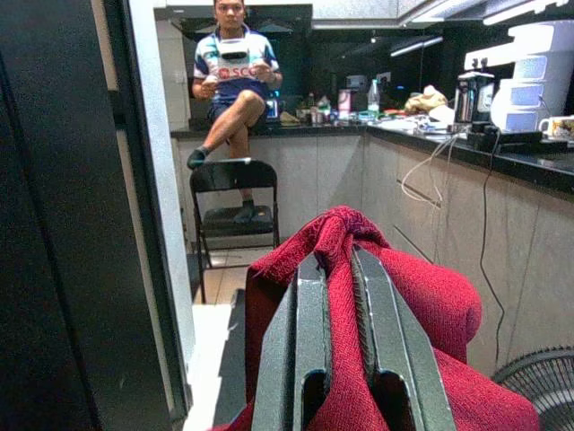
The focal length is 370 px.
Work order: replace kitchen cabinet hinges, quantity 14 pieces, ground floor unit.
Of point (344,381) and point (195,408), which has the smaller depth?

Point (344,381).

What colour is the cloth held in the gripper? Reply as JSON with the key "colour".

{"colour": "red"}

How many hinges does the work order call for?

14 pieces

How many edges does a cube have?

12 edges

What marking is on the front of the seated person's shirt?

Red lettering

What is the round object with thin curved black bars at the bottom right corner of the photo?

A fan

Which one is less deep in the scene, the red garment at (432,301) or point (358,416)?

Point (358,416).

